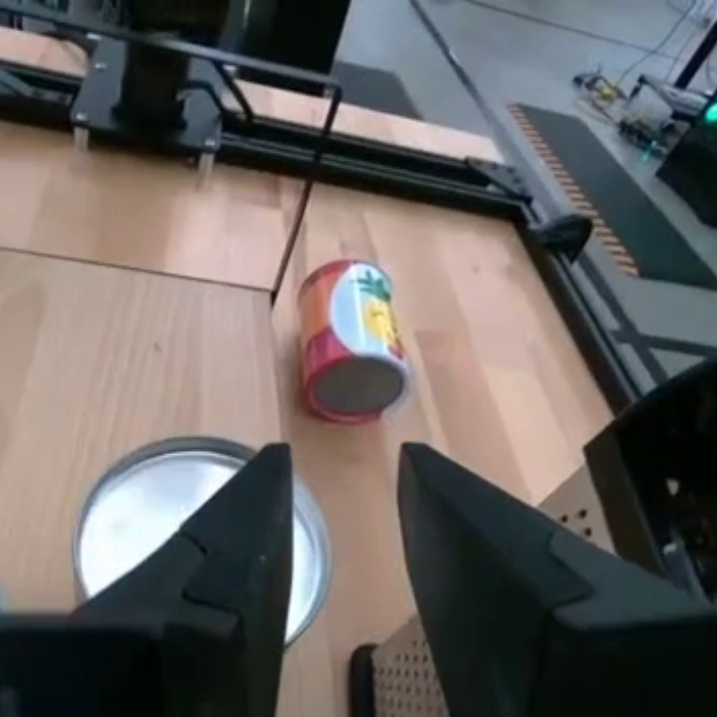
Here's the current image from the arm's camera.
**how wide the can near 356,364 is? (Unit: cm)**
~5.8 centimetres.

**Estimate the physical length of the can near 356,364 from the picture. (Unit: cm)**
~10.3 centimetres.

